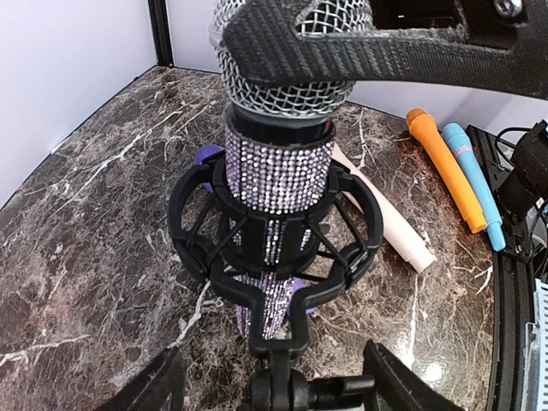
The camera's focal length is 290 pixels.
Give me the range from the camera to the spot at pixel (502, 125). Use cm. A rough figure will do.
~47 centimeters
distance camera the spot at pixel (399, 256)
Use cm. A rough figure will do.
~32 centimeters
How far is the spot at pixel (439, 325) from where the picture was taken? Use cm. A rough figure will do.
~26 centimeters
Determine the distance from the spot at pixel (164, 344) to the spot at pixel (439, 325). Use cm. A rough figure will do.
~29 centimeters
